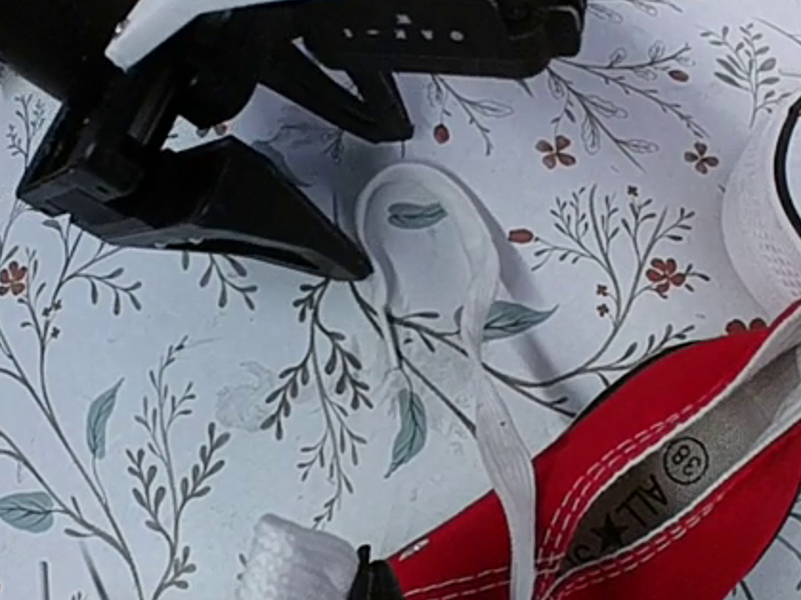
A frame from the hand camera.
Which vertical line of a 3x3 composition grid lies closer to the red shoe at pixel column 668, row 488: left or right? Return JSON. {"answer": "right"}
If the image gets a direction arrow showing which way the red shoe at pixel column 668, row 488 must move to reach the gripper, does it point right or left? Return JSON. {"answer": "left"}
